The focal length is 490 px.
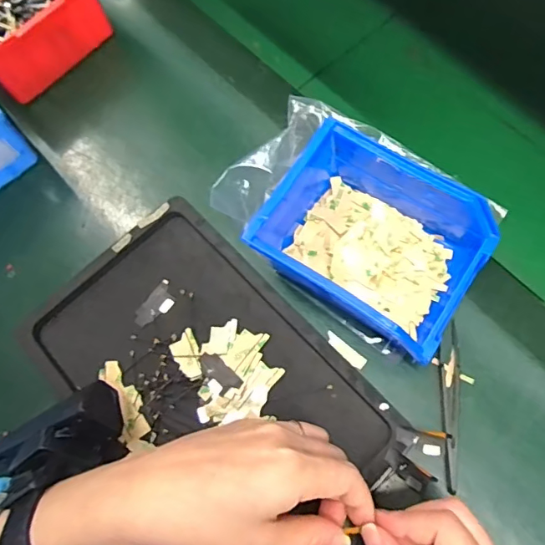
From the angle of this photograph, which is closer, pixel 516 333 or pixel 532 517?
pixel 532 517

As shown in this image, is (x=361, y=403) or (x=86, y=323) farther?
(x=86, y=323)

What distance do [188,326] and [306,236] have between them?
109 mm

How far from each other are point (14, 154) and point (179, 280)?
0.20m

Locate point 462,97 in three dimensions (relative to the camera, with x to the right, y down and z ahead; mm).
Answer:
(175, -161, 440)

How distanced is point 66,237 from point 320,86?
259 mm

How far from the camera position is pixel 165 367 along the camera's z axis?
0.35 metres

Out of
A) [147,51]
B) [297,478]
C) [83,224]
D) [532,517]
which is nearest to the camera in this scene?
[297,478]

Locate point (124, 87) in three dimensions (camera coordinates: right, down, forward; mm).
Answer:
(-137, -173, 471)

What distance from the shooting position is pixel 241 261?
14.52 inches

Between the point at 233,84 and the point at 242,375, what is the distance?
26.3 centimetres

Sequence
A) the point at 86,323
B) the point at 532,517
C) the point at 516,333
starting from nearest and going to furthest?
the point at 532,517 < the point at 516,333 < the point at 86,323

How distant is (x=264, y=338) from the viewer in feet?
1.16

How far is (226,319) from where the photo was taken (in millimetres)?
360

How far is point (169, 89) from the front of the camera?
0.46 m

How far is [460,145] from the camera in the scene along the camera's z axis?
421 millimetres

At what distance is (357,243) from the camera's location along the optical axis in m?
0.36

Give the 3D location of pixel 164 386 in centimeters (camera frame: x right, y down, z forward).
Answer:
(-7.4, 7.9, 35.0)

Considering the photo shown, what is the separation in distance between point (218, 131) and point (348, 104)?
0.12m

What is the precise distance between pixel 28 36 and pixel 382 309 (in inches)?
14.63

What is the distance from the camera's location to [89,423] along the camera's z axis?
0.30 metres

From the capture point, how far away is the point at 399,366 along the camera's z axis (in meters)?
0.35

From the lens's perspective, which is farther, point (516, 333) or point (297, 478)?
point (516, 333)
